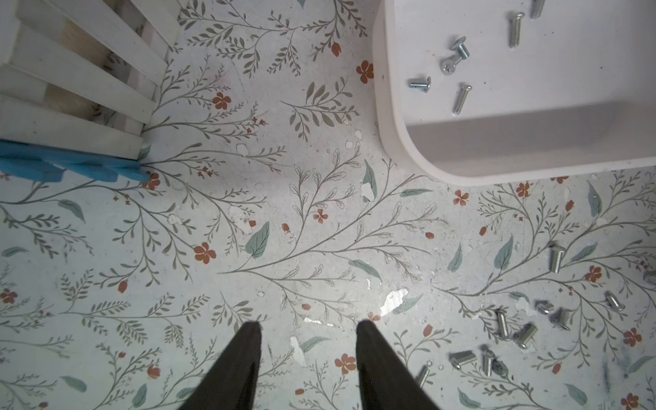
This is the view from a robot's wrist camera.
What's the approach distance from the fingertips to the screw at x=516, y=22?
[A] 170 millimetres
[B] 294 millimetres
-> A
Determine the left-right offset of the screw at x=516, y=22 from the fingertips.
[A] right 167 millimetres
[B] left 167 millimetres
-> A
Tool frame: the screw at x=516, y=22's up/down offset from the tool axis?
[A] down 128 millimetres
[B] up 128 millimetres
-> B
